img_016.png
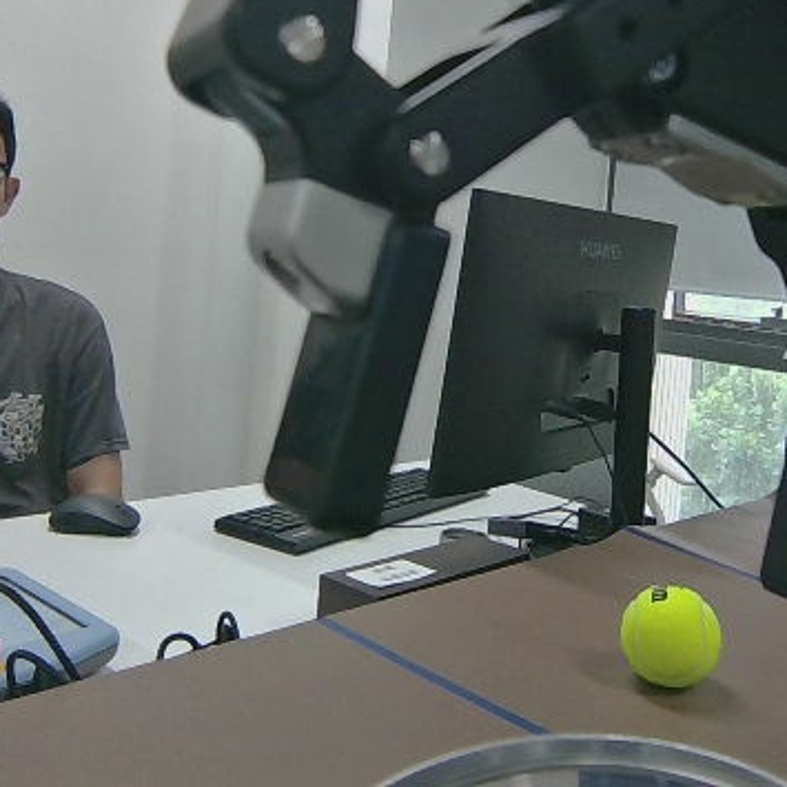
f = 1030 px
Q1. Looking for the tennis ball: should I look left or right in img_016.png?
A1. Right.

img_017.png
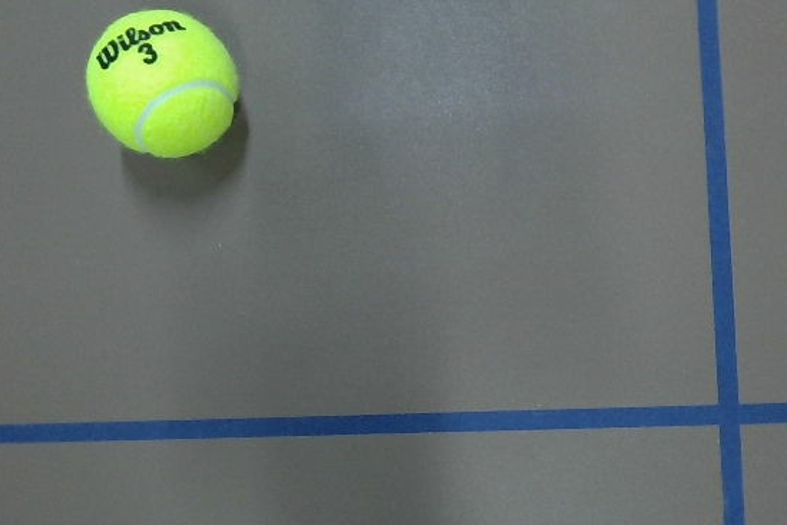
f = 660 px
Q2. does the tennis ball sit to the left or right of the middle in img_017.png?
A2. Left.

